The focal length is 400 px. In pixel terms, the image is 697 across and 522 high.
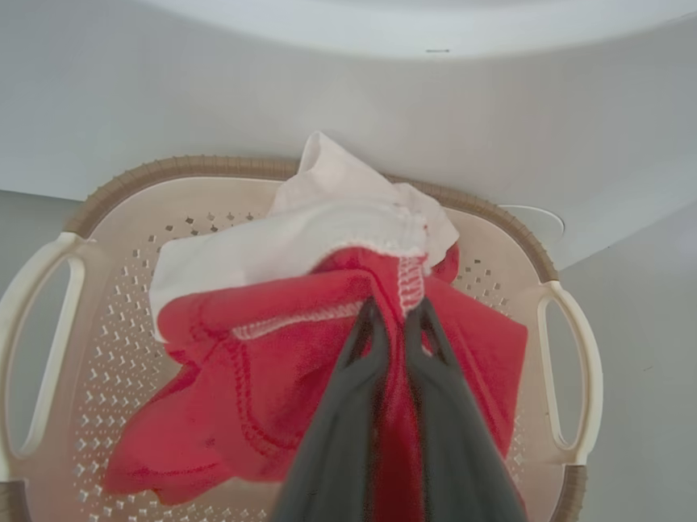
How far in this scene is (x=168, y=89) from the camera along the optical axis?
194 mm

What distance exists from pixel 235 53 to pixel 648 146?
218mm

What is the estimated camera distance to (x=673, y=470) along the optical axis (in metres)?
0.37

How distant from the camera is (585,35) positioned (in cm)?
14.5

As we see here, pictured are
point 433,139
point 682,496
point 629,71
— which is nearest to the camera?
point 629,71

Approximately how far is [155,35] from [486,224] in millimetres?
203

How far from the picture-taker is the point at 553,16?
148mm

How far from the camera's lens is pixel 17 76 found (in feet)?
0.64

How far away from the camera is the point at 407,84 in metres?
0.18

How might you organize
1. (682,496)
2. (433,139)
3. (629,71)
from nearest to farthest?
1. (629,71)
2. (433,139)
3. (682,496)

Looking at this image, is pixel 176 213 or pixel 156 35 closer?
pixel 156 35

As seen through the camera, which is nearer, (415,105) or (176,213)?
(415,105)

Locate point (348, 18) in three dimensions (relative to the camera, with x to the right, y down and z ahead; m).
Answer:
(0.000, -0.103, 0.162)

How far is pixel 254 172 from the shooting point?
0.808ft

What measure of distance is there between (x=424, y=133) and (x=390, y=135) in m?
0.02

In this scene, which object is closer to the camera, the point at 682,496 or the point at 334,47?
the point at 334,47

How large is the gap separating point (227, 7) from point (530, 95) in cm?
13.8

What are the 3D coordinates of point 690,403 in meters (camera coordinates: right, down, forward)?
(0.381, 0.162, 0.401)

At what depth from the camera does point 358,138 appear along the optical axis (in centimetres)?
21.6

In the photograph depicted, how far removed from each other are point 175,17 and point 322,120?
0.08 m

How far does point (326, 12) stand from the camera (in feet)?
0.53

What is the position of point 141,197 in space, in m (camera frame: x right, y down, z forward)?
(-0.122, -0.038, 0.248)

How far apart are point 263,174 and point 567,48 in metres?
0.18
